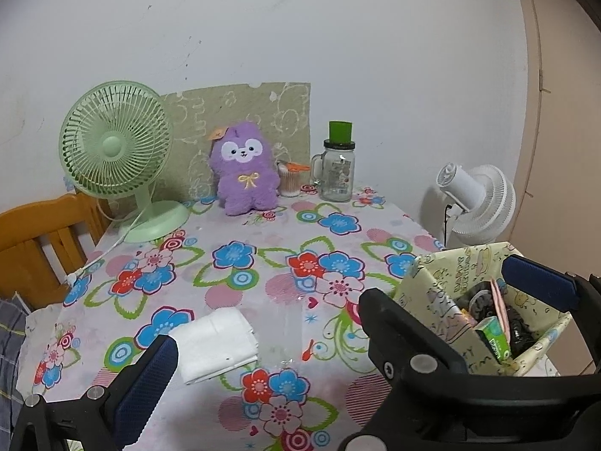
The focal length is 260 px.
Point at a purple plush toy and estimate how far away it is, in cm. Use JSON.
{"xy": [243, 170], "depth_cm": 52.9}
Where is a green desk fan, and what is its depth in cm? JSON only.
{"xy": [116, 153], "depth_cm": 33.7}
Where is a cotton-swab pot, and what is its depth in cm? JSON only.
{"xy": [290, 178], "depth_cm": 60.5}
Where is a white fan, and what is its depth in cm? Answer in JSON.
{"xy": [482, 204], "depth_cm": 63.9}
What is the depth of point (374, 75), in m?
0.562
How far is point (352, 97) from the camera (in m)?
0.593
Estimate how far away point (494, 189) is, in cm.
60.0
